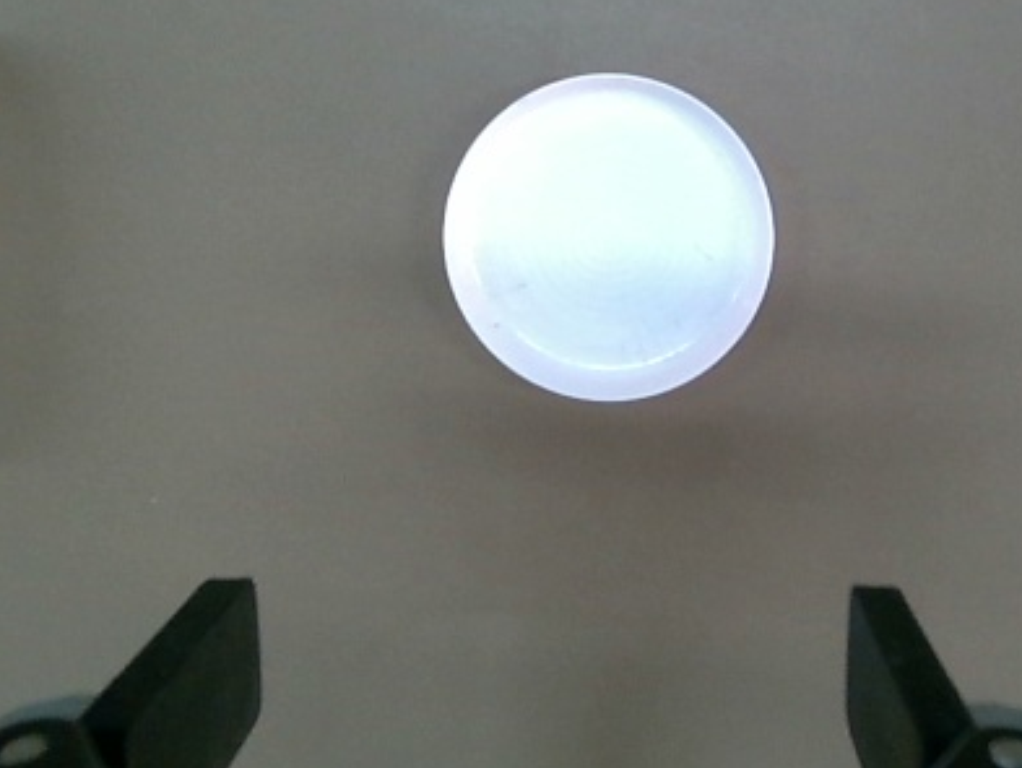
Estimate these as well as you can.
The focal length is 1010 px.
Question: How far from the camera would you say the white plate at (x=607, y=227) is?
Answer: 57.1 centimetres.

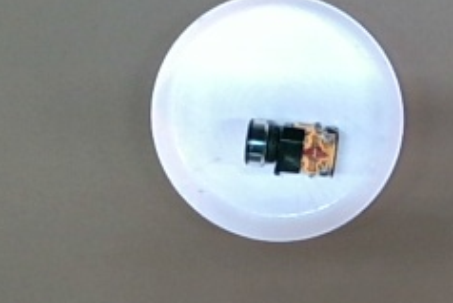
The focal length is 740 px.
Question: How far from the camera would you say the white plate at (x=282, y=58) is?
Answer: 53.6 centimetres.

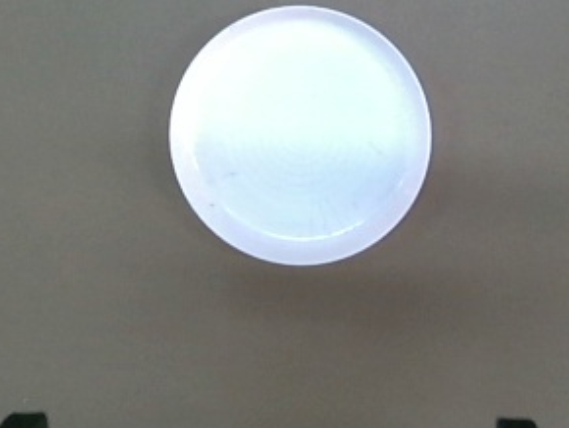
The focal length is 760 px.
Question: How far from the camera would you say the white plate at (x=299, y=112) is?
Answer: 54.2 centimetres.

